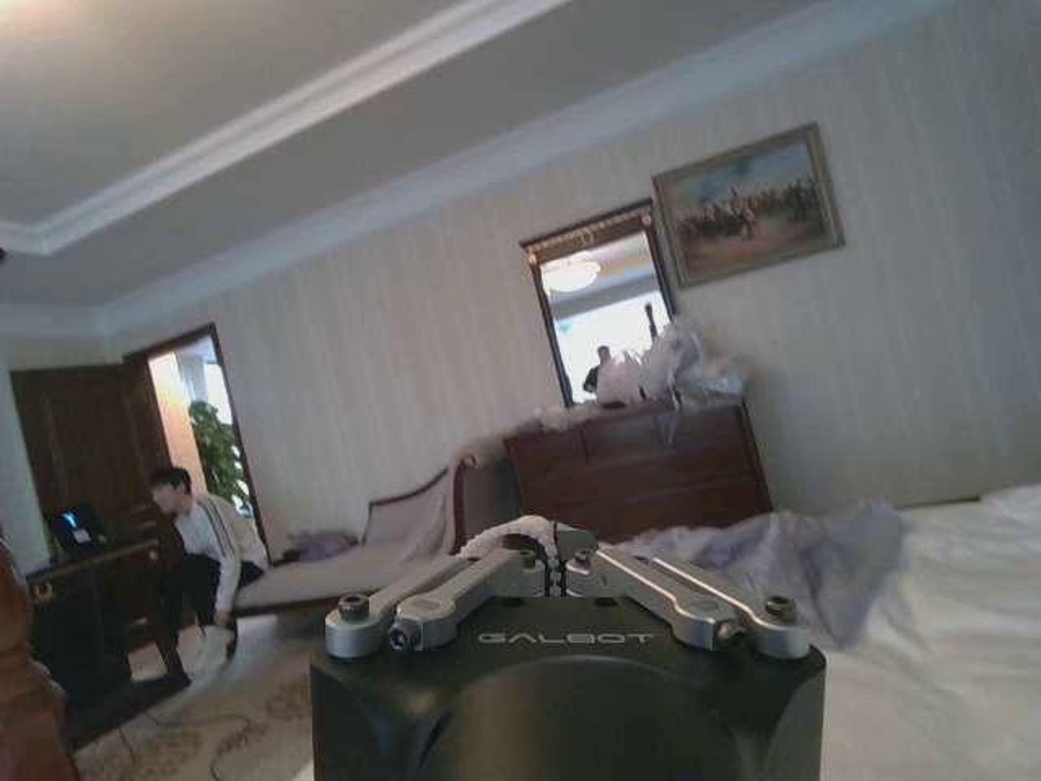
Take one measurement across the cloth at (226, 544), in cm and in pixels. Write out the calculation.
Real size ≈ 31.5 cm
Opposite edges: (205, 555), (255, 529)
Size in pixels = √((255 − 205)² + (555 − 529)²) = 56 px
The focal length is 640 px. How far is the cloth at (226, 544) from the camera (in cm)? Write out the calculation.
Distance from the camera = focal length × real size ÷ size in pixels = 640 × 31.5 ÷ 56 = 360.0 cm
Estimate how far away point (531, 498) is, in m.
3.19
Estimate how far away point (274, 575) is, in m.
3.69
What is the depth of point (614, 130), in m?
3.38
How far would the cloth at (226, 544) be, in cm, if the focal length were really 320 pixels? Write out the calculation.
Distance from the camera = focal length × real size ÷ size in pixels = 320 × 31.5 ÷ 56 = 180.0 cm
